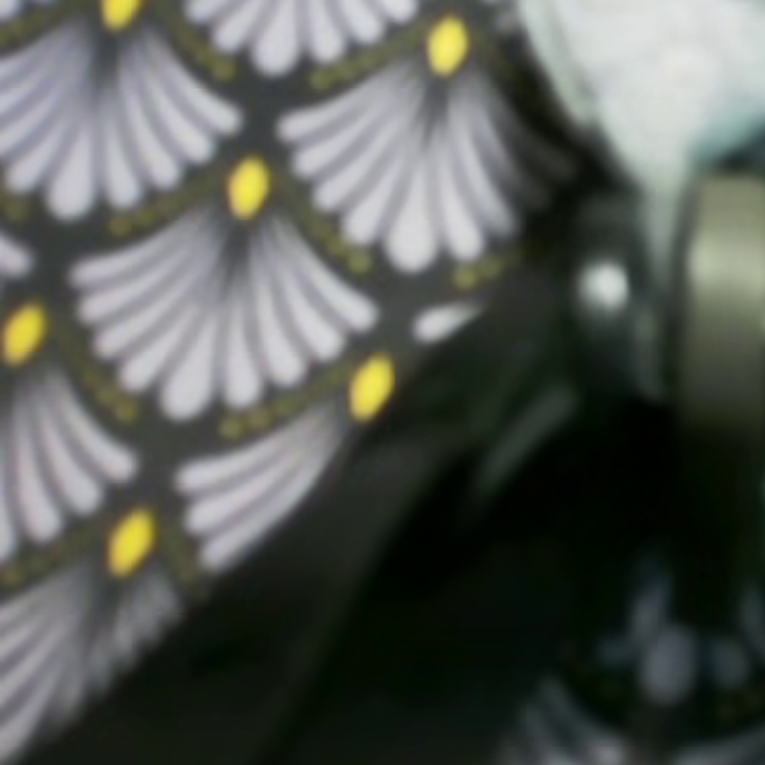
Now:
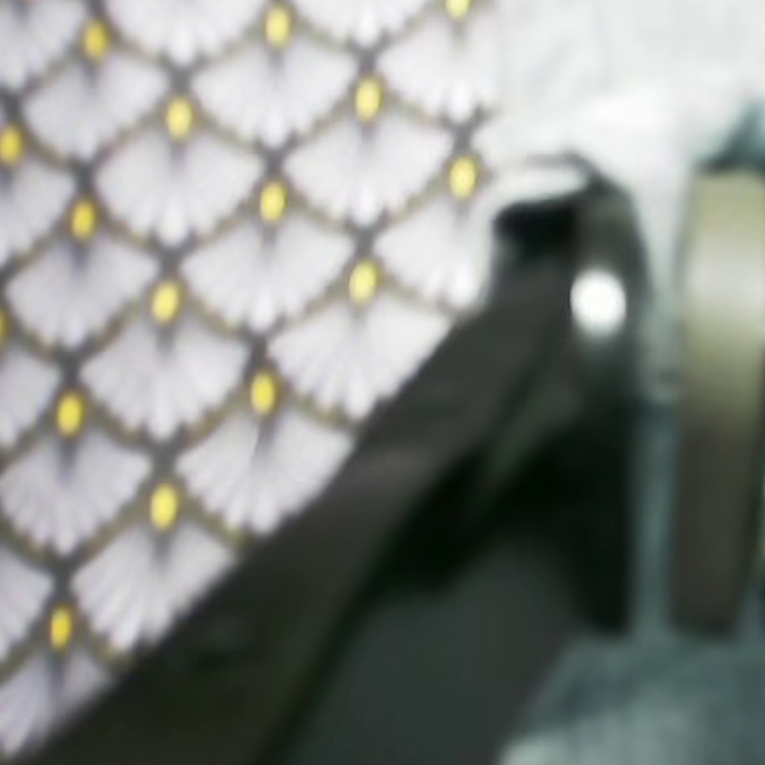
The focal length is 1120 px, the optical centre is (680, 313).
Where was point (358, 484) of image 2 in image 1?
on the gripper
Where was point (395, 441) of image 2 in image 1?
on the gripper
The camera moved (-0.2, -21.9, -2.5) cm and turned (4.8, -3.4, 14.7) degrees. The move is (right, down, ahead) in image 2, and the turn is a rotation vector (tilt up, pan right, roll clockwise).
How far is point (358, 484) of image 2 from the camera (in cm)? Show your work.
In image 1: it moves with the camera, so can't triangulate
Depth ≈ 7.8 cm
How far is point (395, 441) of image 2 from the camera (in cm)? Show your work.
In image 1: it moves with the camera, so can't triangulate
Depth ≈ 8.3 cm
